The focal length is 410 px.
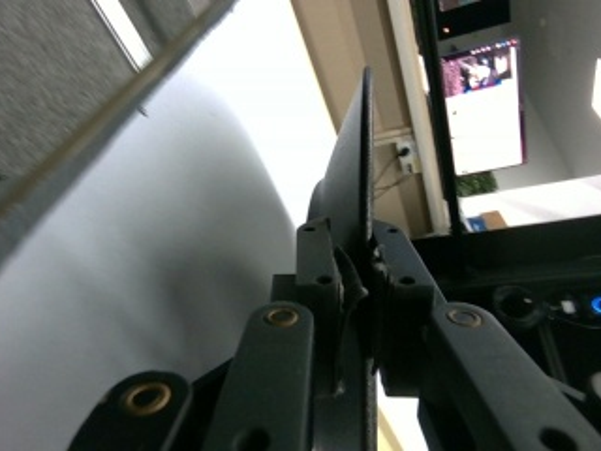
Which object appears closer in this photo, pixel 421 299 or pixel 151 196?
pixel 421 299

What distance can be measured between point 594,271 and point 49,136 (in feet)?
5.618

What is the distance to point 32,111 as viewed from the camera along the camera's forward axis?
773 mm

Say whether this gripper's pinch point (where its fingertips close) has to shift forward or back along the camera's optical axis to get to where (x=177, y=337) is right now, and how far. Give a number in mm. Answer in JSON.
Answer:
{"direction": "forward", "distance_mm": 41}

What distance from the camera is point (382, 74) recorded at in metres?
1.316

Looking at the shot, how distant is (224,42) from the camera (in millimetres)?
222

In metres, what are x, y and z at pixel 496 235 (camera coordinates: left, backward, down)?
(-0.702, -1.429, 0.037)

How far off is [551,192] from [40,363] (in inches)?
91.03

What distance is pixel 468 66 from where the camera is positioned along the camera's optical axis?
1.335m

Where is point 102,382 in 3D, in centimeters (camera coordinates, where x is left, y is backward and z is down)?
(5.8, -11.9, 4.6)

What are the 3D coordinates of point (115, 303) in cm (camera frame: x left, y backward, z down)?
(5.7, -12.8, 2.4)

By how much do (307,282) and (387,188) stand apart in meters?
1.571

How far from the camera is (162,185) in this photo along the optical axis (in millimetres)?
156

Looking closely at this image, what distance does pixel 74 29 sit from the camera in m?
0.881

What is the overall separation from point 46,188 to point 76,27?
96.8cm

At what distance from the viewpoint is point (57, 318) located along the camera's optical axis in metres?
0.109

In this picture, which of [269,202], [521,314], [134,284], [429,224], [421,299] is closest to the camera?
[421,299]

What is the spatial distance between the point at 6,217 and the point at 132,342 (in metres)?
0.052

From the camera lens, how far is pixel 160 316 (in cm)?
14.6

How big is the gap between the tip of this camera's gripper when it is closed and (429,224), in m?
1.603

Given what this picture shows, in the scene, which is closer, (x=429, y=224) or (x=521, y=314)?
(x=521, y=314)

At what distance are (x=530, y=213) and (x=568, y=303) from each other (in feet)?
1.973

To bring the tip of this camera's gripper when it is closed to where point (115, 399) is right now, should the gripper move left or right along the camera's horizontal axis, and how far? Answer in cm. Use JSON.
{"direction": "left", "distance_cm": 3.8}

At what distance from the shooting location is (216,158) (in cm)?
19.9

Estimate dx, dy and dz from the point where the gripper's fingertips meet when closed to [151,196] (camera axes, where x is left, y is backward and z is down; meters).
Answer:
(0.068, -0.037, -0.017)

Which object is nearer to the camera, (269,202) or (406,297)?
(406,297)

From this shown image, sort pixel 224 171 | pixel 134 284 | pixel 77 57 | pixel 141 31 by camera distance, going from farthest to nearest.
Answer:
1. pixel 141 31
2. pixel 77 57
3. pixel 224 171
4. pixel 134 284
